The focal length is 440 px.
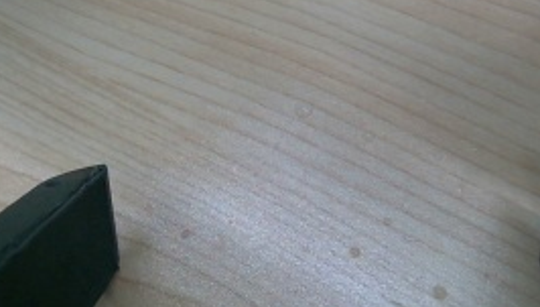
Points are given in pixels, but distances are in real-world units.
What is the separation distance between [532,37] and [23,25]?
14.6cm

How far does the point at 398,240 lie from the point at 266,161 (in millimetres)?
36

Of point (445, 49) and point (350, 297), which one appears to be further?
point (445, 49)

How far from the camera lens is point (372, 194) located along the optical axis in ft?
0.337

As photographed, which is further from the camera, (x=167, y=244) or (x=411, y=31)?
(x=411, y=31)

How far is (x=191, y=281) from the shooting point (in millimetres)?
96

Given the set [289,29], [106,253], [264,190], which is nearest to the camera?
[106,253]

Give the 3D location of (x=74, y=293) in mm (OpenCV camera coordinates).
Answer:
(-32, 23, 73)

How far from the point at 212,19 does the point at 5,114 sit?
6.1cm

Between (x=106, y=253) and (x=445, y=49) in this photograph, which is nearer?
(x=106, y=253)

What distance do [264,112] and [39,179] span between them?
0.188ft

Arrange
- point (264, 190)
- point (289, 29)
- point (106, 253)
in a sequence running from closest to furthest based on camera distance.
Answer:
point (106, 253) → point (264, 190) → point (289, 29)

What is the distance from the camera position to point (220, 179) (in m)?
0.106

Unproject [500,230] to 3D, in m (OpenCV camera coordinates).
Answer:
(0.052, 0.018, 0.098)

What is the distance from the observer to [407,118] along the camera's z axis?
0.365 ft

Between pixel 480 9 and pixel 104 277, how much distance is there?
4.79 inches

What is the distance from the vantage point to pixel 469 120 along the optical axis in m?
0.110

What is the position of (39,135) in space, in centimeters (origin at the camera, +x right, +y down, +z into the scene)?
(-5.8, -0.5, 11.4)

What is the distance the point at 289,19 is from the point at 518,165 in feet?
0.238

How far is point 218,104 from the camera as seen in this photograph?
11.6cm

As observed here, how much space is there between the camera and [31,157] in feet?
0.365

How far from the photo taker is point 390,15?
0.415 feet

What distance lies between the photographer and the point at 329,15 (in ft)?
0.418
